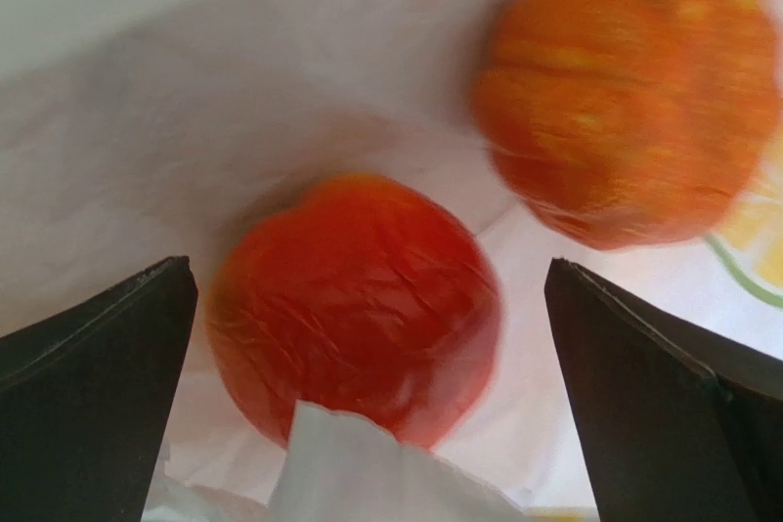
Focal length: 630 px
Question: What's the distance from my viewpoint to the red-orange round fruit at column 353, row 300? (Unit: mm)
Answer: around 133 millimeters

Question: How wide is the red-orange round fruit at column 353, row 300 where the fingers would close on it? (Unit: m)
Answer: around 0.067 meters

